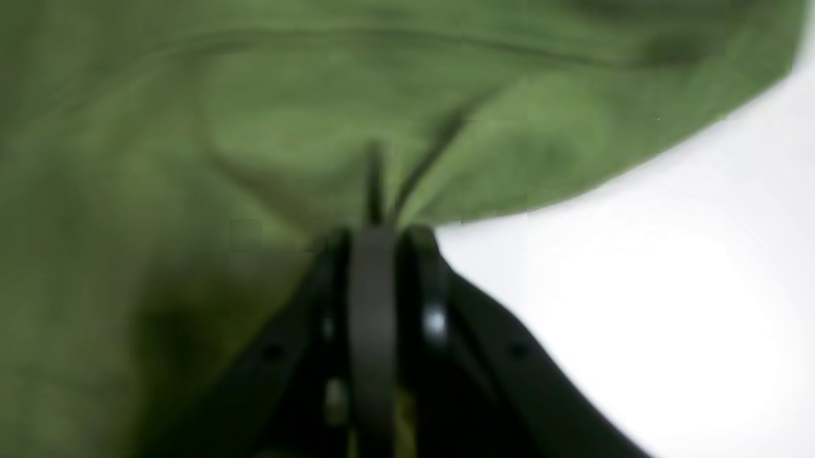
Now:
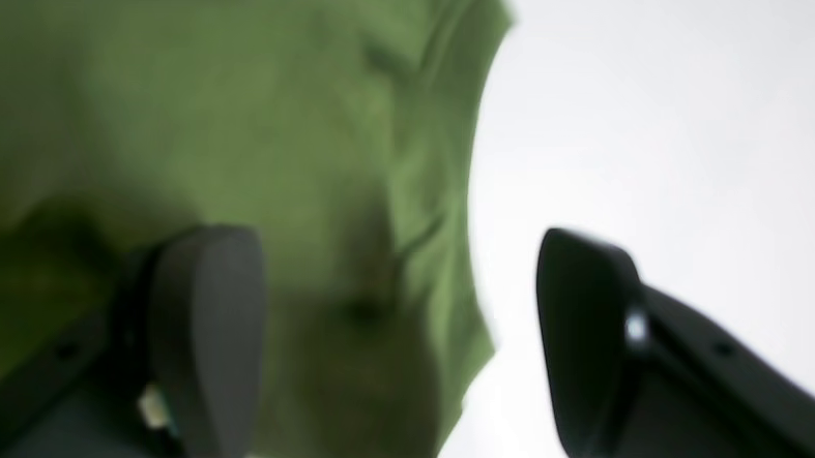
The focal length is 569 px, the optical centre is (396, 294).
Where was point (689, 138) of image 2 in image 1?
out of view
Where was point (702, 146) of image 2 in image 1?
out of view
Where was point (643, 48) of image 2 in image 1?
out of view
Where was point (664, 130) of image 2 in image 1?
out of view
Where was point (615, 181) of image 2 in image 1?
out of view
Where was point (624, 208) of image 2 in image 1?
out of view
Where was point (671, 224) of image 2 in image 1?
out of view
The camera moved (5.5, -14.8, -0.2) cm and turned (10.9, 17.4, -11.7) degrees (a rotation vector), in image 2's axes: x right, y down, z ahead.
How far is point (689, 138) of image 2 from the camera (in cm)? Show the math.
Match in image 1: out of view, so can't triangulate
Depth ≈ 25.9 cm
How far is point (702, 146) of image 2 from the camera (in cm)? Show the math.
Match in image 1: out of view, so can't triangulate
Depth ≈ 26.1 cm
